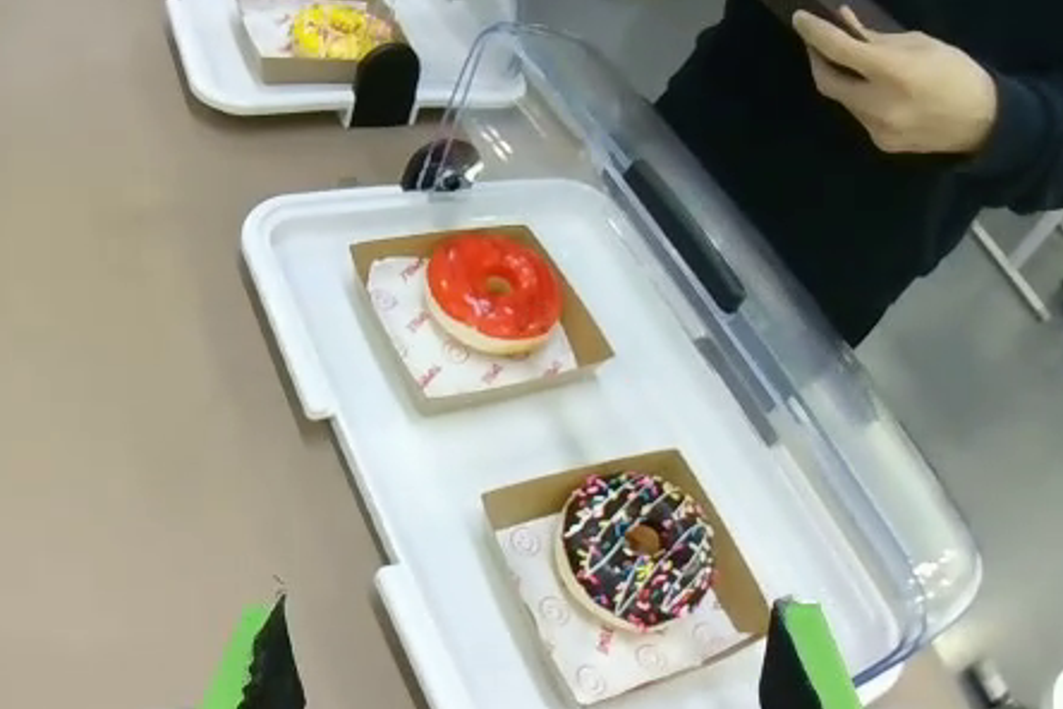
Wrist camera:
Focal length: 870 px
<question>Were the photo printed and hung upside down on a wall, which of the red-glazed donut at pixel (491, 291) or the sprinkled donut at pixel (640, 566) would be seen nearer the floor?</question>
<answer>the red-glazed donut</answer>
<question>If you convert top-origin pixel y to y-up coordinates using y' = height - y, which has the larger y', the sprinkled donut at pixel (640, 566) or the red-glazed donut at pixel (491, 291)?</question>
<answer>the red-glazed donut</answer>
